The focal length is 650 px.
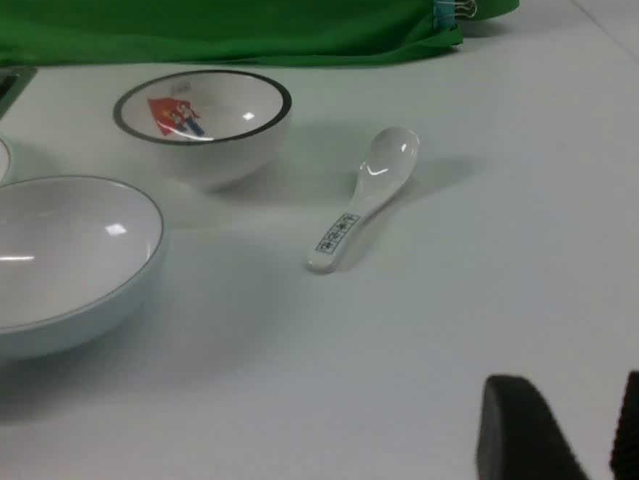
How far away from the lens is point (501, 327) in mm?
336

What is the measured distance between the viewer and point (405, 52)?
2.126ft

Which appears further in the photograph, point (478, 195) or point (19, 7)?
point (19, 7)

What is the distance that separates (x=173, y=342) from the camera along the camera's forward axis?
327 mm

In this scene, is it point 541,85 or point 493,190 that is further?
point 541,85

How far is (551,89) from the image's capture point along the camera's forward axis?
1.911 ft

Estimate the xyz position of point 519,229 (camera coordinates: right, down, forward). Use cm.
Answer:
(12.4, -0.7, 40.6)

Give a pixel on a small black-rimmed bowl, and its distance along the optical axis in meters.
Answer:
(202, 119), 0.464 meters

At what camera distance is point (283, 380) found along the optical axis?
1.006 feet

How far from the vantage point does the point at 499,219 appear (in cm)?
41.5

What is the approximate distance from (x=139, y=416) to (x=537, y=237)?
0.826ft

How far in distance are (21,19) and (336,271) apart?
42.9 centimetres

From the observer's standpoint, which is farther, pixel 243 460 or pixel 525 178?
pixel 525 178

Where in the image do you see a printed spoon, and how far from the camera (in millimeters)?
[368,196], 424 millimeters

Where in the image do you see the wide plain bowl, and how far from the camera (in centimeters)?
[24, 260], 37.1 centimeters

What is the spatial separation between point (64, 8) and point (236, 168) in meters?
0.316

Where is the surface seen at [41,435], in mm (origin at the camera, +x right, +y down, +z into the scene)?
(-119, 83, 281)

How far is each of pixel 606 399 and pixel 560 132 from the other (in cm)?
27.3

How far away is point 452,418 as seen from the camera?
0.947 feet

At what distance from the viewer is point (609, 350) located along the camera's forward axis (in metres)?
0.323
